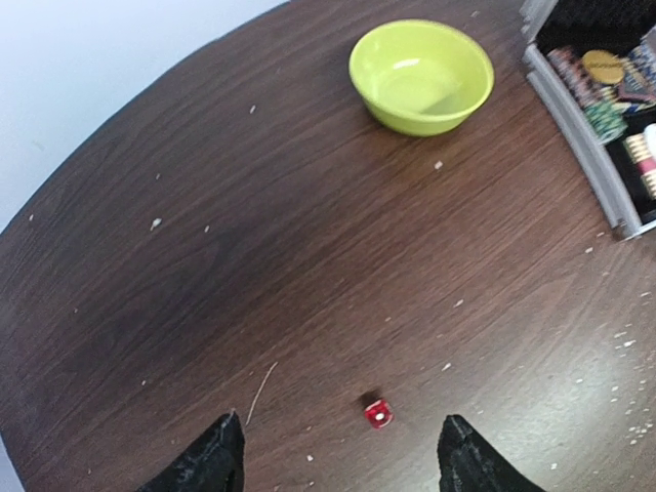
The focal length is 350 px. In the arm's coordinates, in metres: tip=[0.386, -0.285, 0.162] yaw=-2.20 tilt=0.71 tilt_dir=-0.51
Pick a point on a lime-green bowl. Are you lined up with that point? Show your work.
Lime-green bowl: at (422, 76)
Where the gripper would land, going straight down: (360, 387)
Gap right in the image ~ 0.062 m
Gap up in the image ~ 0.262 m
Image right, in the arm's axes = (cos(yaw), sin(yaw)) = (cos(-2.20), sin(-2.20)) = (-0.589, -0.808)
Image up, in the arm's axes = (-sin(yaw), cos(yaw)) = (0.808, -0.589)
Move = gap right * image right + gap up * image up = 0.062 * (-0.589, -0.808) + 0.262 * (0.808, -0.589) = (0.175, -0.204) m
Goal = tip + move = (0.386, -0.285) + (0.175, -0.204) = (0.561, -0.489) m
Length of the move = sqrt(0.175**2 + (-0.204)**2) = 0.269 m
Lined up (within 0.02 m)? 0.269 >= 0.02, so no
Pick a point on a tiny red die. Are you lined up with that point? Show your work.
Tiny red die: at (379, 414)
Where the gripper would land, going straight down: (360, 387)
Gap right in the image ~ 0.014 m
Gap up in the image ~ -0.019 m
Image right, in the arm's axes = (cos(yaw), sin(yaw)) = (cos(-2.20), sin(-2.20)) = (-0.589, -0.808)
Image up, in the arm's axes = (-sin(yaw), cos(yaw)) = (0.808, -0.589)
Move = gap right * image right + gap up * image up = 0.014 * (-0.589, -0.808) + (-0.019) * (0.808, -0.589) = (-0.024, 0.000) m
Goal = tip + move = (0.386, -0.285) + (-0.024, 0.000) = (0.362, -0.285) m
Length of the move = sqrt((-0.024)**2 + 0.000**2) = 0.024 m
Lined up (within 0.02 m)? 0.024 >= 0.02, so no
